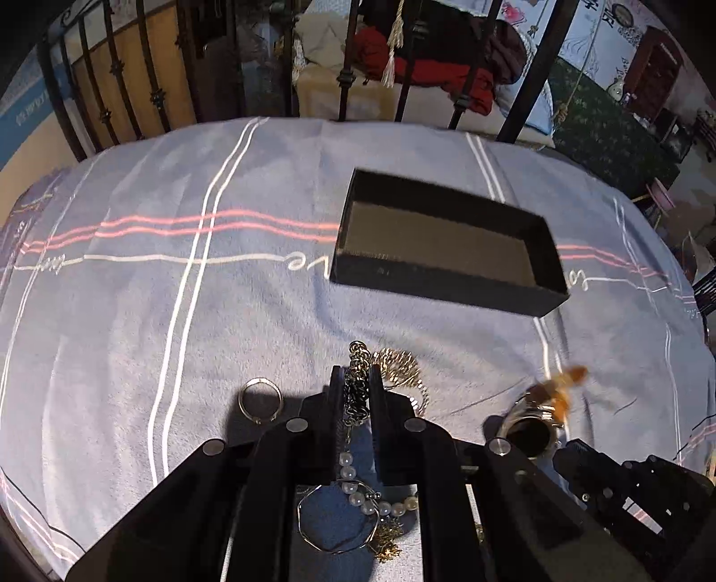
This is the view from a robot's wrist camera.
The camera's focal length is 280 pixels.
Query: Where in the image can you see the open black box?
Result: (448, 242)
Query: the depth at the surface at (252, 389)? Say it as you would aloud.
Result: one hundred sixty-five millimetres
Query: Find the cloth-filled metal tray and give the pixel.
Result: not in this picture
Query: Give the pixel coordinates of the blue striped cloth.
Result: (157, 314)
